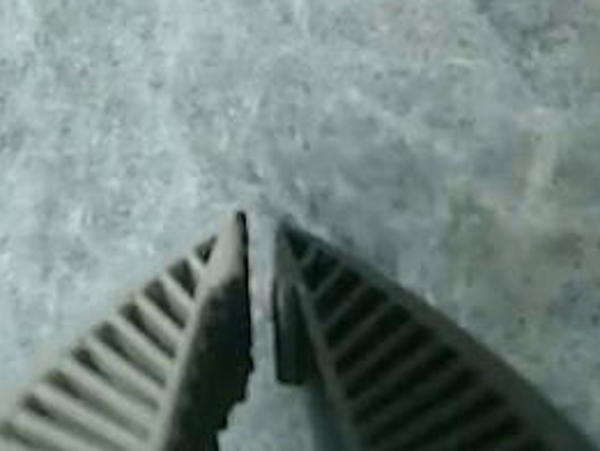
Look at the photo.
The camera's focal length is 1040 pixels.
Q1. Using depth, how far is the spot at (168, 171) from the spot at (474, 79) (cm)?
A1. About 4.8 centimeters.

Q2. How far does the spot at (272, 132) lie from the point of view of this shot (cm)?
A2. About 15.7 centimeters.

Q3. How far away does the spot at (474, 79) sit from the point where this was shot (cm)?
A3. About 15.4 centimeters.

Q4. what depth is the spot at (566, 150) at
Give it in cm.
A4. About 15.0 centimeters.

Q5. Determine whether the spot at (93, 150) is located at a distance greater than 30 centimeters from the camera.
A5. No.

Q6. How far is the spot at (272, 132) from the spot at (566, 150) (cm)?
A6. About 4.4 centimeters.

Q7. Range to the spot at (247, 422) (cm)?
A7. About 15.0 centimeters.

